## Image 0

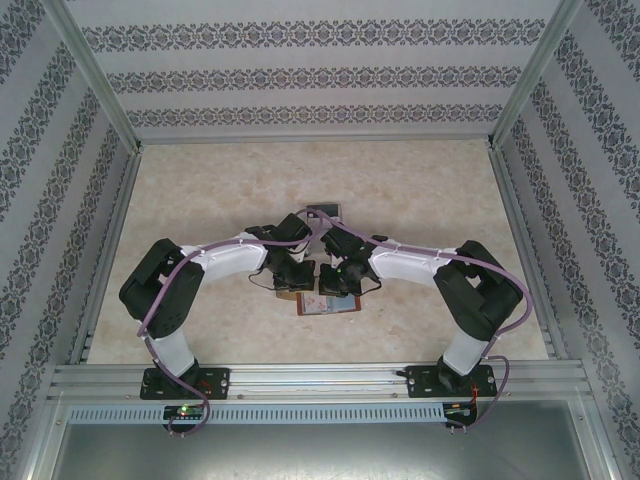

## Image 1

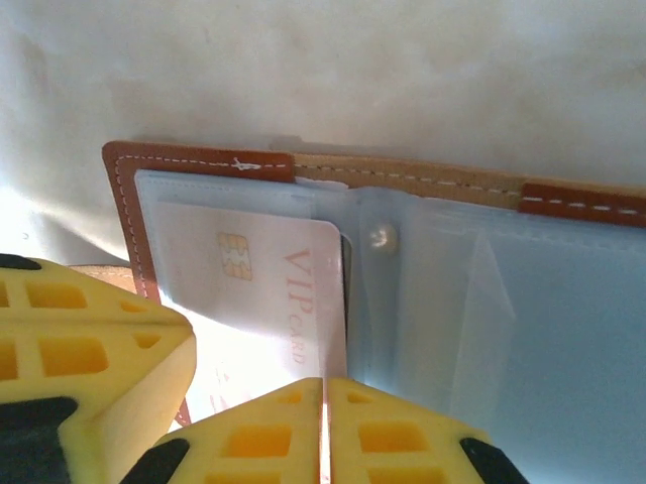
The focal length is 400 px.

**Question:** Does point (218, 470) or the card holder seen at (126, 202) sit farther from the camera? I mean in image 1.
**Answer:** That's the card holder seen at (126, 202).

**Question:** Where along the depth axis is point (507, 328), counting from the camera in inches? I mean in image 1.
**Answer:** The depth is 2.9 in.

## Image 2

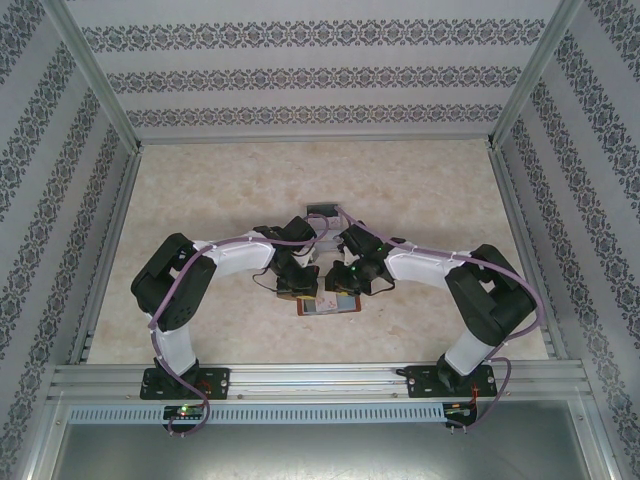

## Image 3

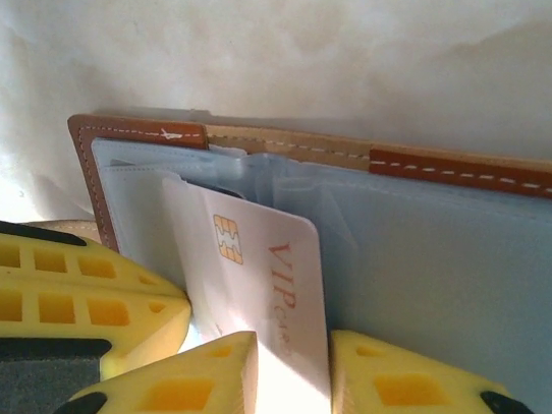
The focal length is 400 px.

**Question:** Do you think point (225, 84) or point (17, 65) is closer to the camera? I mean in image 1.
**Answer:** Point (225, 84) is the nearer one.

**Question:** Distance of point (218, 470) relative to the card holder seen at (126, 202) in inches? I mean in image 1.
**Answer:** Roughly 3.1 in in a straight line.

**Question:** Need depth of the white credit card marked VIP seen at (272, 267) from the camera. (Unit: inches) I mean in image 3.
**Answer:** Depth: 3.4 in.

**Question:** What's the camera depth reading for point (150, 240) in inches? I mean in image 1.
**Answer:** Looks like 4.2 in.

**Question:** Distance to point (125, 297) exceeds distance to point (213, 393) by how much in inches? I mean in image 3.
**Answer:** 1.7 in, approximately.

